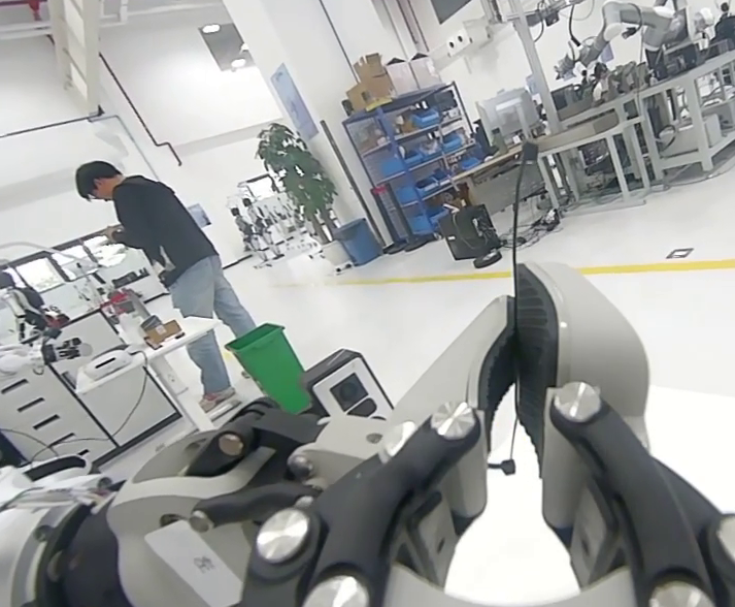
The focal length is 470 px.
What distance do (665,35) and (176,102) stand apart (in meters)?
5.747

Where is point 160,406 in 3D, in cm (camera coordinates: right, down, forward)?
(-114.9, 61.4, 332.5)

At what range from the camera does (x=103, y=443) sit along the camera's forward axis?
10.935 ft

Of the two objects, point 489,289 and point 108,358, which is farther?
point 489,289

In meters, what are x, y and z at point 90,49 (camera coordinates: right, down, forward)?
(-2.827, -2.803, 6.193)

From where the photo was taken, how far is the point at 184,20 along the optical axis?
21.401 feet

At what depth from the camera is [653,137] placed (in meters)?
3.202

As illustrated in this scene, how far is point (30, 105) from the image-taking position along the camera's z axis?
6.589 m

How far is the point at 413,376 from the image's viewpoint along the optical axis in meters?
2.435

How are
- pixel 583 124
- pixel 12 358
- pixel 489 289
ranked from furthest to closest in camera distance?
pixel 583 124, pixel 489 289, pixel 12 358

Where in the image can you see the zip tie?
(513,247)

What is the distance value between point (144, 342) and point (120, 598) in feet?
8.580

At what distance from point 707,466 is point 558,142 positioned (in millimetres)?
3841

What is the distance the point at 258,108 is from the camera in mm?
6741

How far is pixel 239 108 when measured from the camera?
6.729m

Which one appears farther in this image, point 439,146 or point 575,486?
point 439,146

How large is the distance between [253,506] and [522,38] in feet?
14.747

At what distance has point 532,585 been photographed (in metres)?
0.342
